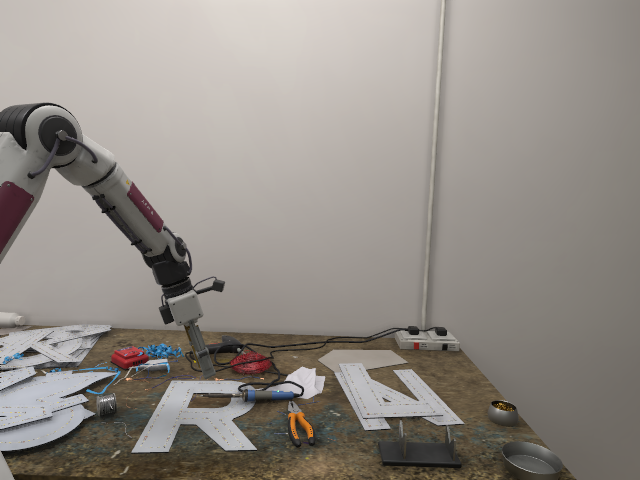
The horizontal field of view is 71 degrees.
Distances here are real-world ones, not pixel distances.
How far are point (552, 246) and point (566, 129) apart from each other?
1.399ft

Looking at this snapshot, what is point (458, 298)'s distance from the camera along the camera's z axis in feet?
5.57

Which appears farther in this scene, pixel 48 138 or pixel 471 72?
pixel 471 72

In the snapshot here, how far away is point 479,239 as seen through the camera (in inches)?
65.83

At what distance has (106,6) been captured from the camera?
5.197 ft

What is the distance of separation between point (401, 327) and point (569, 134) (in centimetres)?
93.1

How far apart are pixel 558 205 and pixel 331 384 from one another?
107.0 cm

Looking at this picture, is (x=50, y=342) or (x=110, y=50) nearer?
(x=50, y=342)

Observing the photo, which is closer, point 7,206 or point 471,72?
point 7,206

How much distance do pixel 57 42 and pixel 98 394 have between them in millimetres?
1233

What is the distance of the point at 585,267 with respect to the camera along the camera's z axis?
1.68m

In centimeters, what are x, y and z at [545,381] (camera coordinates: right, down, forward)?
(86.6, 54.4, 173.2)

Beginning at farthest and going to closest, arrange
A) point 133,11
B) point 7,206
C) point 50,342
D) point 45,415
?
point 133,11 → point 50,342 → point 45,415 → point 7,206

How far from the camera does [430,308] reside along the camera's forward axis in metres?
1.70

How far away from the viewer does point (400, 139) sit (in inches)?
64.28

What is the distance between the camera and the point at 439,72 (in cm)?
158.7

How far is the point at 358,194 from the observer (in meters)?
1.66

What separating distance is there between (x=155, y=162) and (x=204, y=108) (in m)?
0.27

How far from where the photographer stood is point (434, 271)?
1.69 meters

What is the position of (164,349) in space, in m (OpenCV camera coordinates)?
(-0.505, 0.356, 1.464)

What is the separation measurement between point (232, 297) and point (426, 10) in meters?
1.25

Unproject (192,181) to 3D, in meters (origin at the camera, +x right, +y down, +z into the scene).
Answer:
(-0.467, -0.214, 1.650)

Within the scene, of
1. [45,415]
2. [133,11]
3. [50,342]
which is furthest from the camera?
[133,11]
